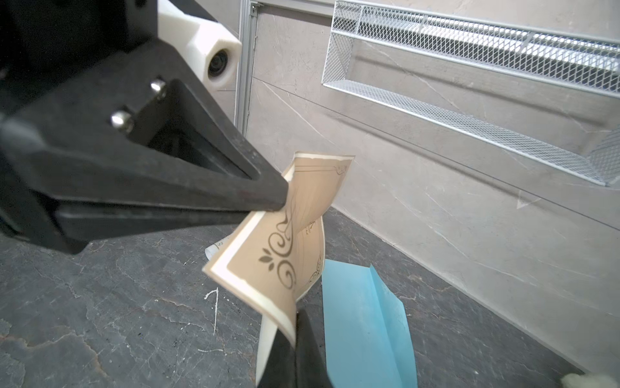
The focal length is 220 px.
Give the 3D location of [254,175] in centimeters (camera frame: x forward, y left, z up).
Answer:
(10.0, 1.9, 0.8)

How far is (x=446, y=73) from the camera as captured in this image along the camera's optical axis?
0.41m

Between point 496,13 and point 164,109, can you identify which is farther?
point 496,13

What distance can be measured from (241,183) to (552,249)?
22.95 inches

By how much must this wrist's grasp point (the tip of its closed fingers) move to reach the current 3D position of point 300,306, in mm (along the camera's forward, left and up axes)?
(274, -7, -127)

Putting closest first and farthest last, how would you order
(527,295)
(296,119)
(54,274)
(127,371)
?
1. (127,371)
2. (54,274)
3. (527,295)
4. (296,119)

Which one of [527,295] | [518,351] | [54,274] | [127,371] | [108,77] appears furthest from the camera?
[527,295]

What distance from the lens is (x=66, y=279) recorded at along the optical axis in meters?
0.32

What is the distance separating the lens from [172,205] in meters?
0.08

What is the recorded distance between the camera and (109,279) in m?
0.34

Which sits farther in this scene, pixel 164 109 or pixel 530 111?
pixel 530 111

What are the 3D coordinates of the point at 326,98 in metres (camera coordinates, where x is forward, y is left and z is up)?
(0.576, -0.081, 0.237)

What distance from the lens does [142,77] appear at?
3.17 inches

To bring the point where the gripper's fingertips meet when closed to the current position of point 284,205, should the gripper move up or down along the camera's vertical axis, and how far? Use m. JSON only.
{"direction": "up", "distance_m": 0.045}

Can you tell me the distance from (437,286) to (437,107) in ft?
1.16

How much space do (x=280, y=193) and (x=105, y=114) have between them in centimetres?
6.6

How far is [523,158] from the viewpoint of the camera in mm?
384

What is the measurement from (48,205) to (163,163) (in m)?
0.04

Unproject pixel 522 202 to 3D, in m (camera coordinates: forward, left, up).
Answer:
(0.401, -0.419, -0.014)

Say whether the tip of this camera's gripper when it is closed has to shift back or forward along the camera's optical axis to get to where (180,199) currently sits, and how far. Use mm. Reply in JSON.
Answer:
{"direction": "back", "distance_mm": 17}

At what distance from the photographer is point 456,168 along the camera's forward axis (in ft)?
1.47

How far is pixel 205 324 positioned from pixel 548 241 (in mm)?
603

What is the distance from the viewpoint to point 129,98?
0.241ft

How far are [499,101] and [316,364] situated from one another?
515mm

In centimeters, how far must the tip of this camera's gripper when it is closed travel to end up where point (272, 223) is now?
3.9

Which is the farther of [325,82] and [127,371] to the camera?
[325,82]

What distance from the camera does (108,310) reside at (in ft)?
0.99
